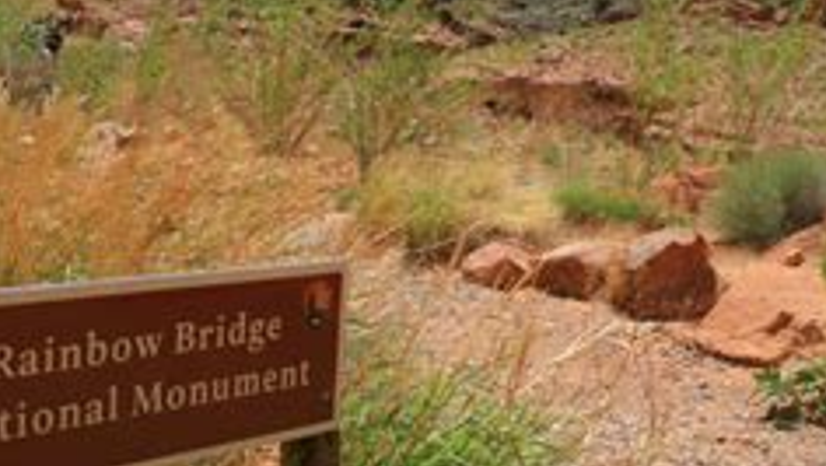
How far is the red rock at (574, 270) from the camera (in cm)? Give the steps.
Endpoints: (531, 270), (615, 270)
Real size ≈ 37.0 cm
Size in pixels = 615 - 531 = 84 px
Focal length ≈ 1310 px
Distance = focal length · real size / size in pixels = 1310 · 37.0 / 84 = 577.0 cm
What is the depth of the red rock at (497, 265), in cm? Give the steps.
Endpoints: (459, 265), (533, 265)
Real size ≈ 31.8 cm
Size in pixels = 533 - 459 = 74 px
Distance = focal length · real size / size in pixels = 1310 · 31.8 / 74 = 562.9 cm
